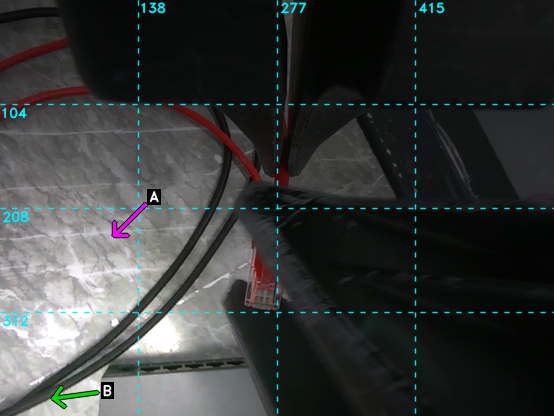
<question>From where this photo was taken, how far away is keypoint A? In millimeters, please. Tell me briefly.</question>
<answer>In this image, the depth of keypoint A is roughly 245 mm.</answer>
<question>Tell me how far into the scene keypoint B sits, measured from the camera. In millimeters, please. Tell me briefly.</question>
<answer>Relative to the camera, keypoint B sits at a depth of 221 mm.</answer>
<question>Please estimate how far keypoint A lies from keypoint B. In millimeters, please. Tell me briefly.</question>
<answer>Measured point to point, keypoint A and keypoint B are 112 mm apart.</answer>
